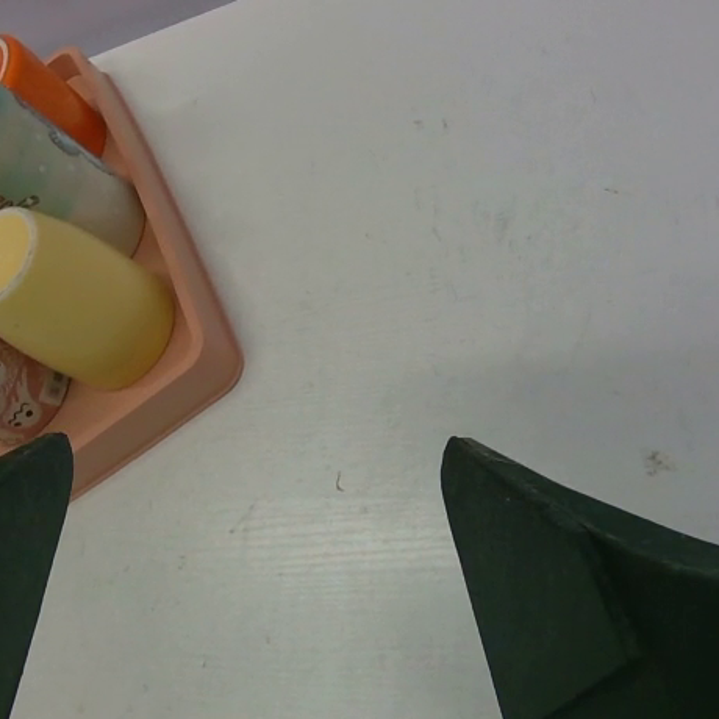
1. In the camera image, with column numbers increasing leftward, does the yellow mug have a smaller or larger column number than the gripper?
larger
2. If the gripper visits the yellow mug and then comes home, is the homeward part of the trip rightward as seen from the wrist camera?
yes
